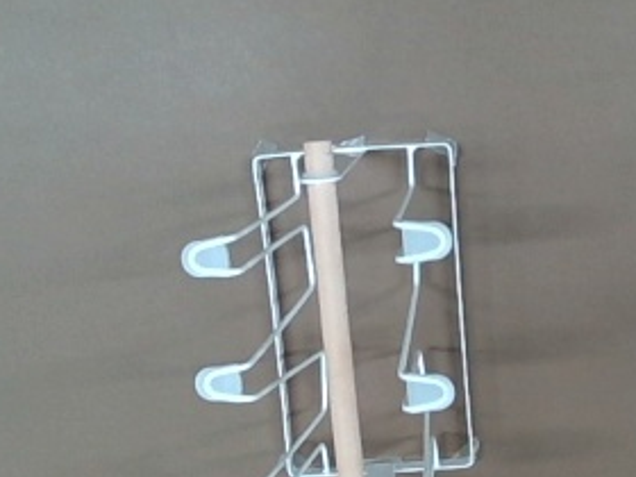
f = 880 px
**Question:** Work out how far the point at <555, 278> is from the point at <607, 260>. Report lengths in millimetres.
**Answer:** Approx. 38 millimeters

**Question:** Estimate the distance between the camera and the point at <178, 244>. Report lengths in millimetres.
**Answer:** Approx. 622 millimeters

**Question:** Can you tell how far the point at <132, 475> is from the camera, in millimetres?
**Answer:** Approx. 656 millimeters

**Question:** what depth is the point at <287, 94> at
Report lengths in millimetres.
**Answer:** Approx. 595 millimeters

